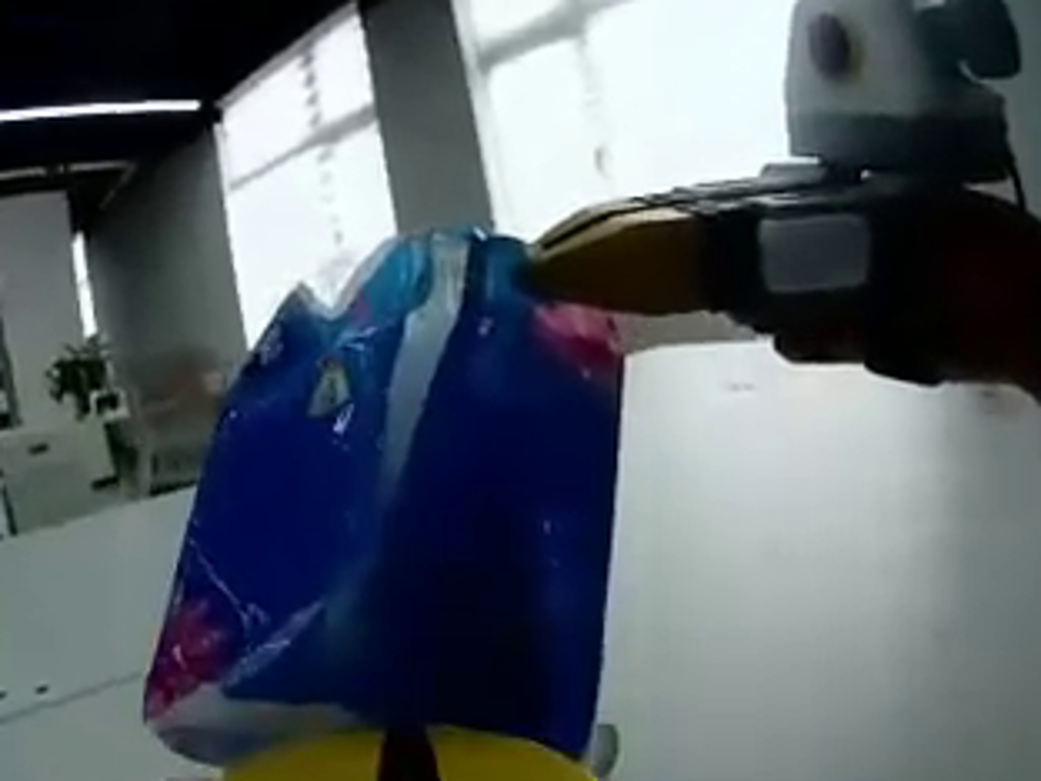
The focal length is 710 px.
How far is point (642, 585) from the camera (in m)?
0.467
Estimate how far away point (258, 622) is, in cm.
12.2
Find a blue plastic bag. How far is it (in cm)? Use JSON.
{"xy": [405, 508], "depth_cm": 12.7}
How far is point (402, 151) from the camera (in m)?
3.443
